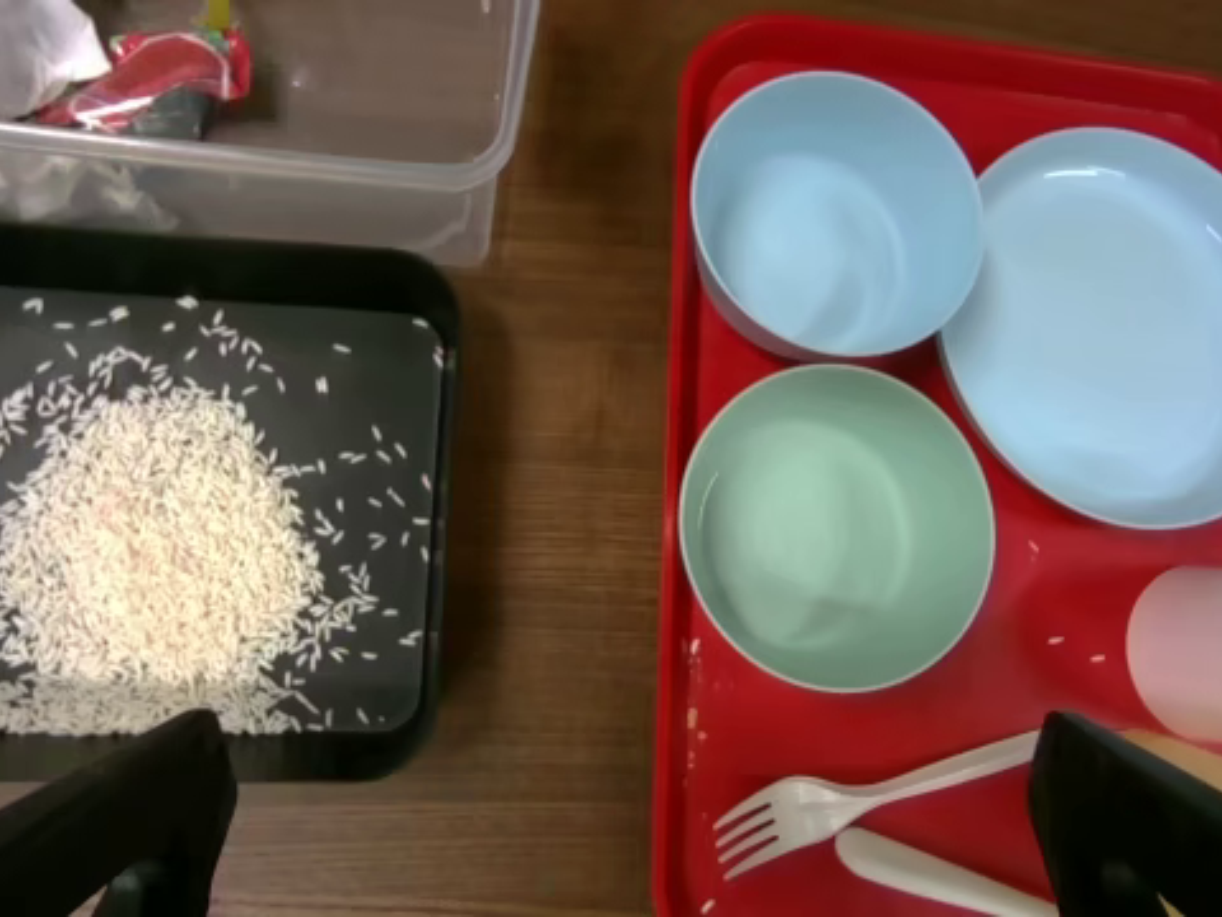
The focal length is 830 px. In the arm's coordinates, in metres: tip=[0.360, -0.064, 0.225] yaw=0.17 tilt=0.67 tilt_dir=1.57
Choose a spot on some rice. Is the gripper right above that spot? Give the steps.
Rice: at (141, 546)
Going straight down, the gripper lands at: (555, 665)
Offset right in the picture ≈ -0.157 m
Offset up in the picture ≈ 0.043 m
Picture right, in the arm's axes = (cos(yaw), sin(yaw)) = (cos(0.17), sin(0.17)) = (0.986, 0.169)
Picture up, in the arm's axes = (-sin(yaw), cos(yaw)) = (-0.169, 0.986)
Move = offset right · picture right + offset up · picture up = -0.157 · (0.986, 0.169) + 0.043 · (-0.169, 0.986) = (-0.162, 0.016) m
Target = tip + move = (0.360, -0.064) + (-0.162, 0.016) = (0.198, -0.048) m
Distance to move = √((-0.162)² + 0.016²) = 0.163 m
Lined up (within 0.02 m)? 0.163 ≥ 0.02, so no
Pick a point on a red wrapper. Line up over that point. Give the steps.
Red wrapper: at (156, 80)
Going straight down, the gripper lands at: (555, 665)
Offset right in the picture ≈ -0.164 m
Offset up in the picture ≈ 0.224 m
Picture right, in the arm's axes = (cos(yaw), sin(yaw)) = (cos(0.17), sin(0.17)) = (0.986, 0.169)
Picture up, in the arm's axes = (-sin(yaw), cos(yaw)) = (-0.169, 0.986)
Move = offset right · picture right + offset up · picture up = -0.164 · (0.986, 0.169) + 0.224 · (-0.169, 0.986) = (-0.200, 0.193) m
Target = tip + move = (0.360, -0.064) + (-0.200, 0.193) = (0.160, 0.129) m
Distance to move = √((-0.200)² + 0.193²) = 0.278 m
Lined up before the move (within 0.02 m)? 0.278 ≥ 0.02, so no
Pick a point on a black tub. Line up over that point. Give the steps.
Black tub: at (395, 284)
Going straight down, the gripper lands at: (555, 665)
Offset right in the picture ≈ -0.067 m
Offset up in the picture ≈ 0.145 m
Picture right, in the arm's axes = (cos(yaw), sin(yaw)) = (cos(0.17), sin(0.17)) = (0.986, 0.169)
Picture up, in the arm's axes = (-sin(yaw), cos(yaw)) = (-0.169, 0.986)
Move = offset right · picture right + offset up · picture up = -0.067 · (0.986, 0.169) + 0.145 · (-0.169, 0.986) = (-0.091, 0.132) m
Target = tip + move = (0.360, -0.064) + (-0.091, 0.132) = (0.269, 0.068) m
Distance to move = √((-0.091)² + 0.132²) = 0.160 m
Lined up before the move (within 0.02 m)? 0.160 ≥ 0.02, so no
